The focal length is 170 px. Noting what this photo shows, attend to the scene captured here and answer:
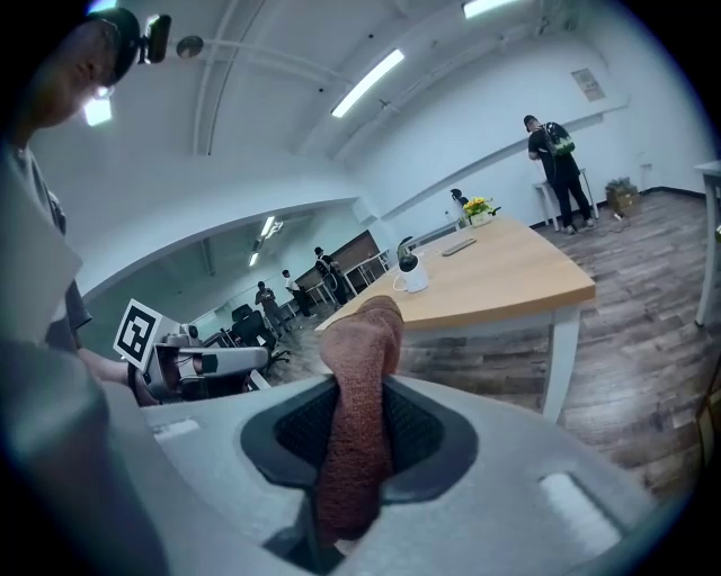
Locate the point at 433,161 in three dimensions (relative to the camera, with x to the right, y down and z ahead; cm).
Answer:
(126.9, -233.4, 253.3)

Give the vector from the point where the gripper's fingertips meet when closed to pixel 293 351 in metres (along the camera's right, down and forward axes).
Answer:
(-1.300, 1.112, 2.850)

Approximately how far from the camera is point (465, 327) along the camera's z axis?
29.3 cm

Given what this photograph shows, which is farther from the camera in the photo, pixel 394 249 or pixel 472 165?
pixel 394 249

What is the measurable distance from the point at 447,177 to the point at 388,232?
67.64 inches

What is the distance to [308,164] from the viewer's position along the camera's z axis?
272.2 centimetres

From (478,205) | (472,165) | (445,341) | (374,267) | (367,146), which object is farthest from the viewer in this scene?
(374,267)

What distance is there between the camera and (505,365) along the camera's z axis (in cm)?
77.9

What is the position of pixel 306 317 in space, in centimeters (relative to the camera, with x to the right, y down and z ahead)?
(-180.6, 91.0, 527.5)

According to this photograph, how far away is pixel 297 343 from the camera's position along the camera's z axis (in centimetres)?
328.2

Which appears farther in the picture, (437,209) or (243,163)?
(437,209)

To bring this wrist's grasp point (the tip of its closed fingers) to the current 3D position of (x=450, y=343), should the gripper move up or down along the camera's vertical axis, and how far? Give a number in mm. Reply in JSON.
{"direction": "down", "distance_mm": 377}

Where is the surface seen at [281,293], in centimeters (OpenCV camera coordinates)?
(-306.0, 13.0, 597.6)

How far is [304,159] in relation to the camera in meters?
2.69

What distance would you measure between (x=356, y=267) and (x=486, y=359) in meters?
3.58

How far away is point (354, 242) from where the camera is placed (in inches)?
176.07

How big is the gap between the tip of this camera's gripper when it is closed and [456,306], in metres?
0.28

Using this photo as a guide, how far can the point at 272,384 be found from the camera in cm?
206.0

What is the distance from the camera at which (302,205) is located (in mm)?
2543

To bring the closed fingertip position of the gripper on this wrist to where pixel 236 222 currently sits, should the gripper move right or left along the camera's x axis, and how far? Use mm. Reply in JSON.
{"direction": "left", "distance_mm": 1651}

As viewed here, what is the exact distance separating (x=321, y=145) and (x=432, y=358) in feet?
13.10

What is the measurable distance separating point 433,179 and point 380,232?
1.62 m

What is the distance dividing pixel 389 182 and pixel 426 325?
369.9cm

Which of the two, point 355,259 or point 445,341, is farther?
point 355,259

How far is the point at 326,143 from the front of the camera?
2.76 meters

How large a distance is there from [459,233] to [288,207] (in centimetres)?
240.0

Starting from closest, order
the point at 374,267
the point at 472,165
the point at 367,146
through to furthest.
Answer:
1. the point at 472,165
2. the point at 367,146
3. the point at 374,267
